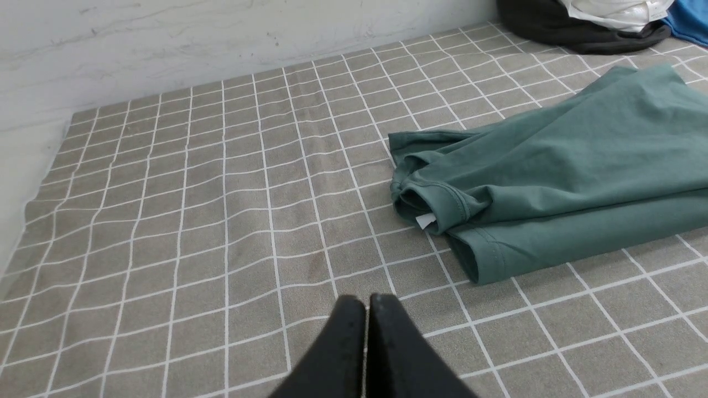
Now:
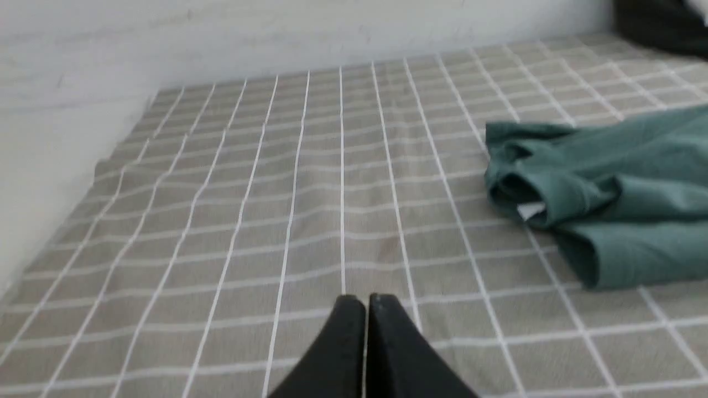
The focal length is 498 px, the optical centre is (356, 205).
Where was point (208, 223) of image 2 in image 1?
[149, 258]
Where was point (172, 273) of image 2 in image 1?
[125, 314]
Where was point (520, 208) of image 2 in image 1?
[417, 219]
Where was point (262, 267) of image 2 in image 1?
[206, 297]
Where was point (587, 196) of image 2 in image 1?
[466, 207]
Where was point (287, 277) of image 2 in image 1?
[231, 305]
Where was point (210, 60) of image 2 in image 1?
[120, 79]
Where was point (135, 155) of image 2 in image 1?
[63, 192]
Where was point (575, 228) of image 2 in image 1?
[460, 234]
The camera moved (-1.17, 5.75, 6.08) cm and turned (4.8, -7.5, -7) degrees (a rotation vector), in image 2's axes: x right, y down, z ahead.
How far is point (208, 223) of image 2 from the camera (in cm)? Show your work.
Match in image 1: (149, 258)
Lens distortion: small
Without the rotation = (149, 258) rotated by (-4.8, 7.5, 7) degrees = (213, 276)
Parallax in y = 276 - 223 = 53 px
Pixels from centre = 276 - 205 = 71 px
Depth = (focal length · move down - pixels from centre · move ahead) / parallax = (498 · 5.75 - 71 · 6.08) / 53 = (2863.5 - 431.68) / 53 = 2431.82 / 53 = 45.9 cm
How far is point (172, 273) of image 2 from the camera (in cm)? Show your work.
Match in image 1: (125, 314)
Lens distortion: small
Without the rotation = (125, 314) rotated by (-4.8, 7.5, 7) degrees = (183, 327)
Parallax in y = 327 - 273 = 54 px
Pixels from centre = 327 - 205 = 122 px
Depth = (focal length · move down - pixels from centre · move ahead) / parallax = (498 · 5.75 - 122 · 6.08) / 54 = (2863.5 - 741.76) / 54 = 2121.74 / 54 = 39.3 cm
